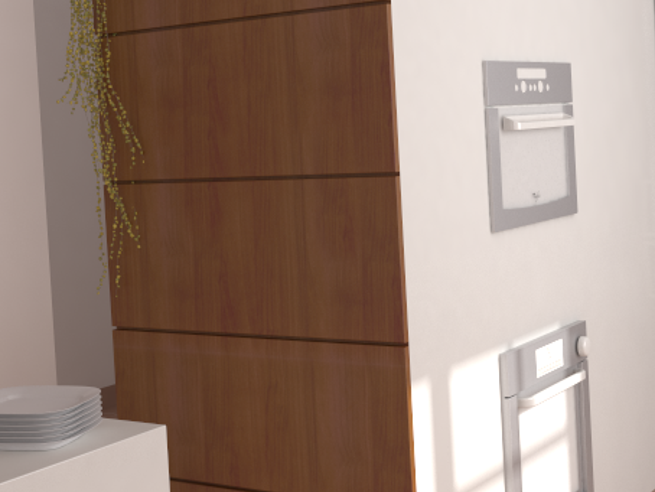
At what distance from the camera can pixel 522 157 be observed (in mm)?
3618

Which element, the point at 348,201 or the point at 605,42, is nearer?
the point at 348,201

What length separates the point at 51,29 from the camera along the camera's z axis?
5914 mm

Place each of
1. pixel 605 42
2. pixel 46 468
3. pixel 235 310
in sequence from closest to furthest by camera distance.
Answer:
pixel 46 468, pixel 235 310, pixel 605 42

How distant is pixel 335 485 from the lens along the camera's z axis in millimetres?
3176

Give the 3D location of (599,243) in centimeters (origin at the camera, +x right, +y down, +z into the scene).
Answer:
(85, -1, 416)

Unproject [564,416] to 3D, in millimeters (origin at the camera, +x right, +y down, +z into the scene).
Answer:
(689, 496, 3869)

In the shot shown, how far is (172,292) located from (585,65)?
155 centimetres

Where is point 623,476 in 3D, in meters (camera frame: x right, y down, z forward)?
(0.96, 0.75, 4.34)

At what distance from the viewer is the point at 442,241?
3.20m

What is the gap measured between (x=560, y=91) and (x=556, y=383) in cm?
85

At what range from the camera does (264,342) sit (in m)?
3.24

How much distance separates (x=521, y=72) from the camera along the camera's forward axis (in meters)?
3.61

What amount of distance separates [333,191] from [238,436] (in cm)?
70

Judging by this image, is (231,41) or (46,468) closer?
(46,468)

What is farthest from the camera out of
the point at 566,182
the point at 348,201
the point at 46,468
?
the point at 566,182

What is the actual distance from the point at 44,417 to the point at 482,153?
163cm

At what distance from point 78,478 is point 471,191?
1.55m

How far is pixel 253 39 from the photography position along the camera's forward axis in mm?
3160

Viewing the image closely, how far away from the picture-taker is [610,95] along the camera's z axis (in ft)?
14.0

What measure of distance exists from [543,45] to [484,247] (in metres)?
0.72

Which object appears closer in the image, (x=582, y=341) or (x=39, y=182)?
(x=582, y=341)

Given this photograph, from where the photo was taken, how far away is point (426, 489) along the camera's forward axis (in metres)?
3.13
